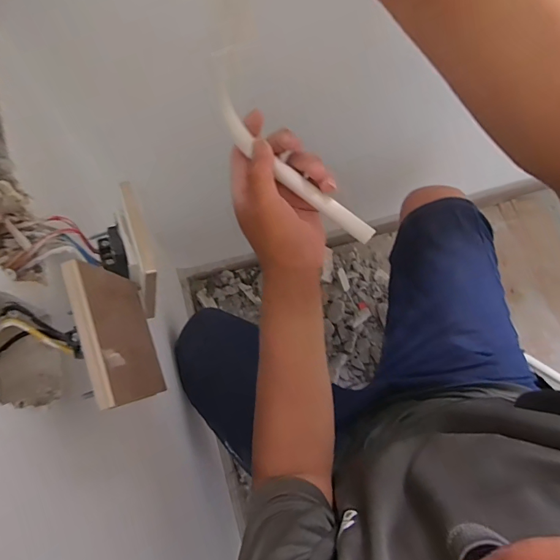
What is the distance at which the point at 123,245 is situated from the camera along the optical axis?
0.994 feet

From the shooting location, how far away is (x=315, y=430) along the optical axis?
40.5 centimetres

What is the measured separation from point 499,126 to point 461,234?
1.183 feet

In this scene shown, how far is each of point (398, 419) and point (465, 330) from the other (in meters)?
0.172

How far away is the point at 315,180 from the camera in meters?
0.358

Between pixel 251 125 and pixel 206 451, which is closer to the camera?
pixel 251 125

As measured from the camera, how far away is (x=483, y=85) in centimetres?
23.9

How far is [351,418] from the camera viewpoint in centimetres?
57.1

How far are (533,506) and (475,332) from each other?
36.3cm

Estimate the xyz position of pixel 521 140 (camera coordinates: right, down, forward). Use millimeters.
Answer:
(160, -93, 265)

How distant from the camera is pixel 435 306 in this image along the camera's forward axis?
1.922 ft

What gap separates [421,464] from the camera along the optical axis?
32.1 centimetres

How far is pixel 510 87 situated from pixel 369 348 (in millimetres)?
731

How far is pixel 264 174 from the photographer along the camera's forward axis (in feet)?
1.116

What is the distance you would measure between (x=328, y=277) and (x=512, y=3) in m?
0.752

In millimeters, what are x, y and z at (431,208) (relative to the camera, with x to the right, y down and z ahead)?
(231, -110, 612)

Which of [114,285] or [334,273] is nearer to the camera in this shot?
[114,285]

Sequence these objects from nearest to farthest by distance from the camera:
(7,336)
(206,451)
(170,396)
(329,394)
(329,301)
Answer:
(7,336) → (329,394) → (170,396) → (206,451) → (329,301)

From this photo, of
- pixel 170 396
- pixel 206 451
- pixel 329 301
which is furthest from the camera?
pixel 329 301

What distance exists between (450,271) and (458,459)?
0.348 metres

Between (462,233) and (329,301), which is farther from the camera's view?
(329,301)

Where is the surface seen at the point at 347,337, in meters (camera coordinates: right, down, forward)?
(0.152, 0.130, 0.905)

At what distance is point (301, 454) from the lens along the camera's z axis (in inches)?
15.60
